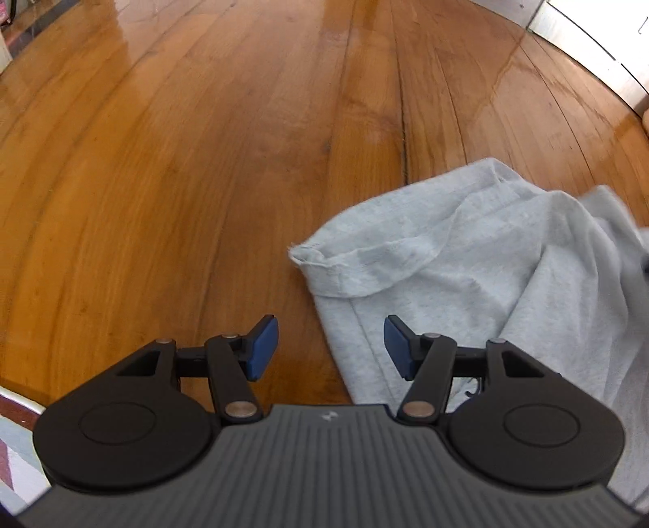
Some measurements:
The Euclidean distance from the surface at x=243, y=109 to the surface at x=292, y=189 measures 107 millimeters.
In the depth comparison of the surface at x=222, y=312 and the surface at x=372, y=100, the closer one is the surface at x=222, y=312.
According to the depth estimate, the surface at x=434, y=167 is 259 millimeters from the camera.
